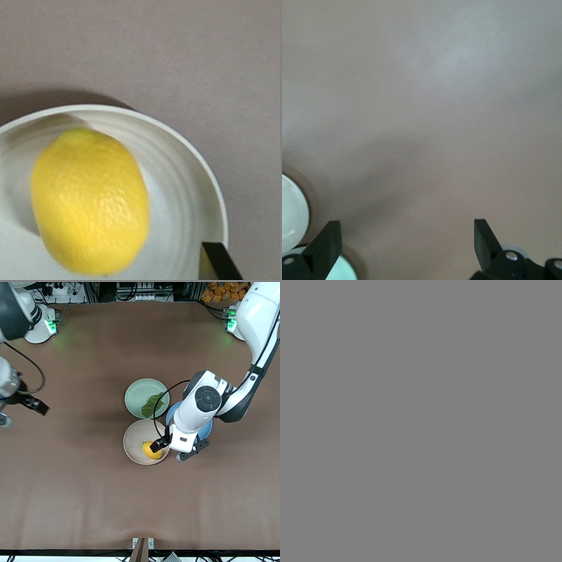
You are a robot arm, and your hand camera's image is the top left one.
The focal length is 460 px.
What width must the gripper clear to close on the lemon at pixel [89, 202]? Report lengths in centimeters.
6.2
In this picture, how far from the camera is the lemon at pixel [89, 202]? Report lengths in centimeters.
23.5
